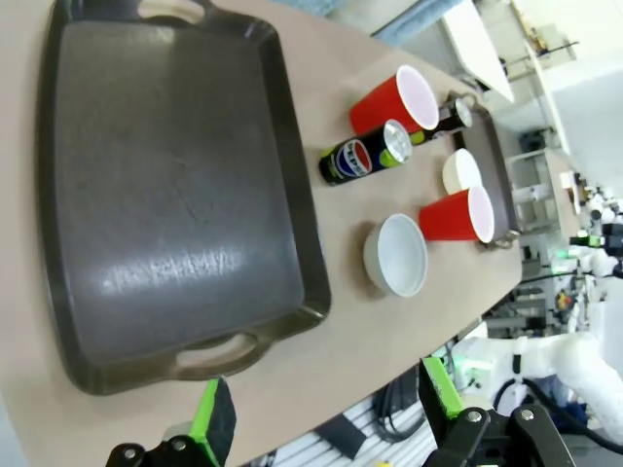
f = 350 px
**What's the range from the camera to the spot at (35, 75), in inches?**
9.3 in.

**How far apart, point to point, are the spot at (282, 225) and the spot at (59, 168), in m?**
0.251 m.

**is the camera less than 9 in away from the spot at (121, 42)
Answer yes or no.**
No.

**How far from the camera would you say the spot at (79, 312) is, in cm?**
25.6 cm.

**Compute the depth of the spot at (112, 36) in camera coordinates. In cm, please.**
29.1 cm.

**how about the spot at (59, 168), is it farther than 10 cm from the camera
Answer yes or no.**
Yes.

